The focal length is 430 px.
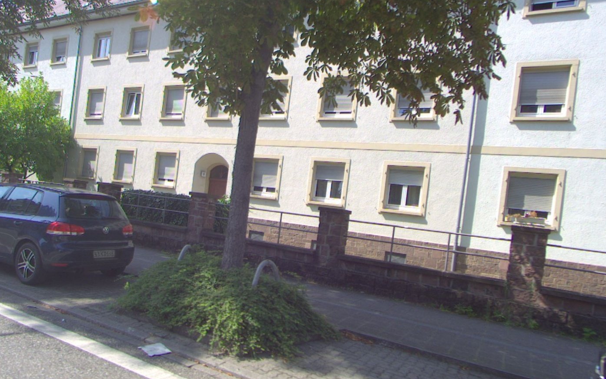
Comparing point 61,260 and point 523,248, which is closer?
point 61,260

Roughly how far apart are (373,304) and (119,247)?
446 cm

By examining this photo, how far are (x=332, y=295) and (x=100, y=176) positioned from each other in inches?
680

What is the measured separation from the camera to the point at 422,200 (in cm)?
1432

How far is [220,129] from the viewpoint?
18.1 metres

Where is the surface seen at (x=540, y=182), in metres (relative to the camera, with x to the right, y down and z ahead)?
(6.86, -0.18, 13.18)

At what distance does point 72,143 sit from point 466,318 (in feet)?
70.1

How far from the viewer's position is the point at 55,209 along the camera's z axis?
6.13 m

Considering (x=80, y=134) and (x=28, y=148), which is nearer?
(x=28, y=148)

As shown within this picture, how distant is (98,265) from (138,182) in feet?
47.0

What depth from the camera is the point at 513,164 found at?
13391 millimetres

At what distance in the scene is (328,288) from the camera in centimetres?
866

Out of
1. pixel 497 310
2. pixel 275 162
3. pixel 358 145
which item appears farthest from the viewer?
pixel 275 162

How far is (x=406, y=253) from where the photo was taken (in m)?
14.3

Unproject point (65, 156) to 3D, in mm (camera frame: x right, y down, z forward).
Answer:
(-12981, -1759, 22510)

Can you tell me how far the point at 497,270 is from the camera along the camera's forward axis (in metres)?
13.2

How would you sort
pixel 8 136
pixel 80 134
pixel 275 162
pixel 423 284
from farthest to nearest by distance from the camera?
1. pixel 80 134
2. pixel 8 136
3. pixel 275 162
4. pixel 423 284

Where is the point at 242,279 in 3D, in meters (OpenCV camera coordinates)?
(-0.74, 1.06, 5.19)

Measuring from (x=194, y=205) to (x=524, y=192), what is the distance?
31.6 feet

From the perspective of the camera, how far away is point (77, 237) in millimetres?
6125

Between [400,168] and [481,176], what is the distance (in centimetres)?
253

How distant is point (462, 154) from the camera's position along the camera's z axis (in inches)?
550

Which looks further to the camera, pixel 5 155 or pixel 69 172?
pixel 69 172
